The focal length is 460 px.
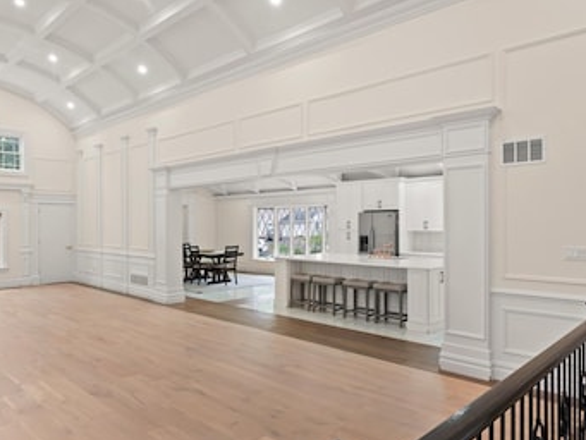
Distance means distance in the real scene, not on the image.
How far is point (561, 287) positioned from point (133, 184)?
822 centimetres

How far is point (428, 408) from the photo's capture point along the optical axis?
384cm

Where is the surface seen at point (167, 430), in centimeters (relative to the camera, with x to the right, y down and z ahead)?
(-93, 155, 338)

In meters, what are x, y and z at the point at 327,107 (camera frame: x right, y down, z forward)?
(0.44, -1.46, 6.06)

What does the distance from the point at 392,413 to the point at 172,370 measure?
2.31 meters

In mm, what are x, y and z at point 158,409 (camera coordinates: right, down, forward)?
(-1101, 1554, 3753)

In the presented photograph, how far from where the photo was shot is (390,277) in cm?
737

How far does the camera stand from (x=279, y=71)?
6.73 meters

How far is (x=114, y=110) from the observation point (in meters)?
10.2

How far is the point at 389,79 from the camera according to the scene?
5379 mm

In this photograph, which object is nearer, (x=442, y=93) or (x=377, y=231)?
(x=442, y=93)

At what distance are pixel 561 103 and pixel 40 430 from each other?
5.01 m

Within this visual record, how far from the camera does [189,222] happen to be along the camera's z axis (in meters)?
15.2

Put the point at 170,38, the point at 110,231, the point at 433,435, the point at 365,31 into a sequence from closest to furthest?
1. the point at 433,435
2. the point at 365,31
3. the point at 170,38
4. the point at 110,231

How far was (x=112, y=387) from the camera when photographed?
4255 millimetres

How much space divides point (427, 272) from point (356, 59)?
3009mm

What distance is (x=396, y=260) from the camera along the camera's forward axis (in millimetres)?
7511

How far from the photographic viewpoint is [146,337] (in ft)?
20.1

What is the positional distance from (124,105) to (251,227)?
6.19m

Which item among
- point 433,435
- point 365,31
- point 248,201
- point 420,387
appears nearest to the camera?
point 433,435

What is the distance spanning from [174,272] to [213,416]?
5.66m

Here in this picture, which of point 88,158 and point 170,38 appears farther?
point 88,158

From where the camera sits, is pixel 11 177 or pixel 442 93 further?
pixel 11 177
